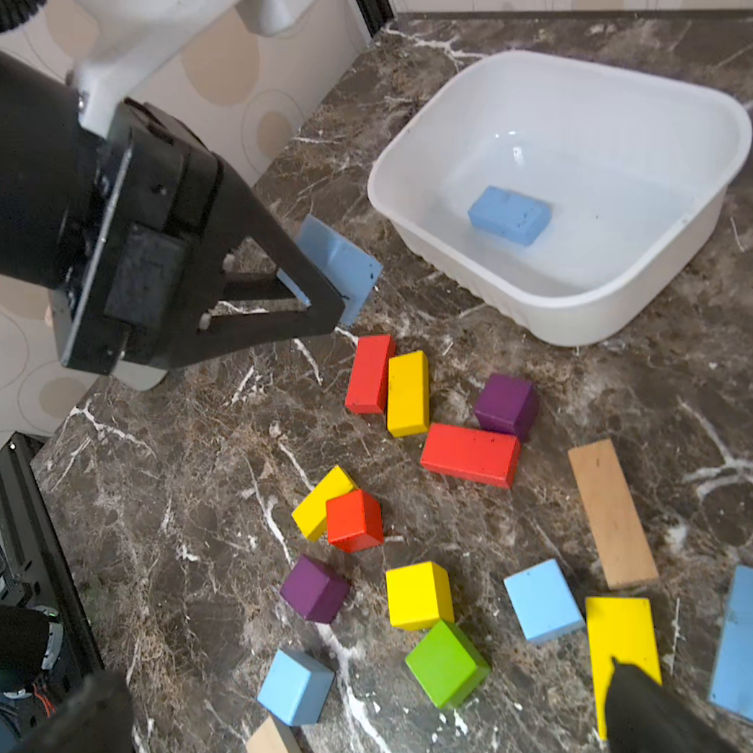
Q1. What is the forward (approach-axis) distance from the jaw tips to the blue cube at (540, 593)?
A1. 12.6 centimetres

Q2. Which way should the end effector shift to line up with the blue cube at (540, 593), left or right?
A2. right

Q3. Are my fingertips within 50 centimetres of the purple cube at (314, 590)? Reply YES or NO.
A3. YES

